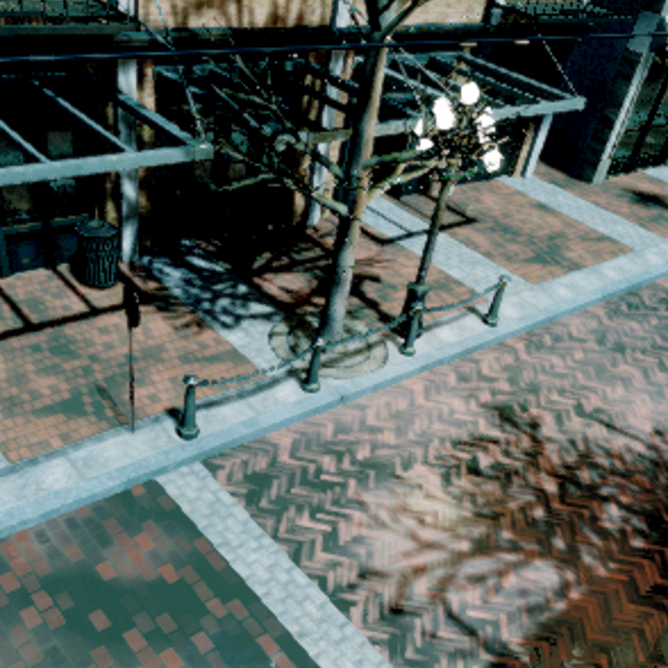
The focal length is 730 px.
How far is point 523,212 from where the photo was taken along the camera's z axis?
690 inches

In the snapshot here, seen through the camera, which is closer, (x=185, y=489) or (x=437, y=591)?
(x=437, y=591)

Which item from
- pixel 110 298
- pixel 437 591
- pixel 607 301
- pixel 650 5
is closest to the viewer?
pixel 437 591

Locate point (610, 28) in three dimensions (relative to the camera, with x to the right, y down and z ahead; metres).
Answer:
(6.41, -6.89, 18.97)

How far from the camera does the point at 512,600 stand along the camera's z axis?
25.4 feet

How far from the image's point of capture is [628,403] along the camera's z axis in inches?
457

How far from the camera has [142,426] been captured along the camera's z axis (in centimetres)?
905

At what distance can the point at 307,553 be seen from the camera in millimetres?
7858

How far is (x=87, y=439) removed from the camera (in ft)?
28.5

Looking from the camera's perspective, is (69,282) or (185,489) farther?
(69,282)

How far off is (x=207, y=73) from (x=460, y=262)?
5683 mm

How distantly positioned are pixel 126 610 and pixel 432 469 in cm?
440

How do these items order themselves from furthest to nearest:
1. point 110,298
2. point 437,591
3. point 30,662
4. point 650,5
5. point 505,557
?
point 650,5 → point 110,298 → point 505,557 → point 437,591 → point 30,662

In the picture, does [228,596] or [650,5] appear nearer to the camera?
[228,596]

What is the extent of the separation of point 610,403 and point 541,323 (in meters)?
2.25

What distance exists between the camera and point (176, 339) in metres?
10.9

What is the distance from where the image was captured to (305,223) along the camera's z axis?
1508 cm

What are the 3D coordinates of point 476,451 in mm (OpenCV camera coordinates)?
(1946, 1643, 9945)

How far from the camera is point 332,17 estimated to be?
43.7ft

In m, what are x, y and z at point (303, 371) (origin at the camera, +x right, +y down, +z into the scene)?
(-0.46, 0.59, 10.64)

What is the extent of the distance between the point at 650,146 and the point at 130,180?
50.0 ft

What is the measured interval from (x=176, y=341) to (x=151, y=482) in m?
2.91

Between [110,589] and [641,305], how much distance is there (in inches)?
459
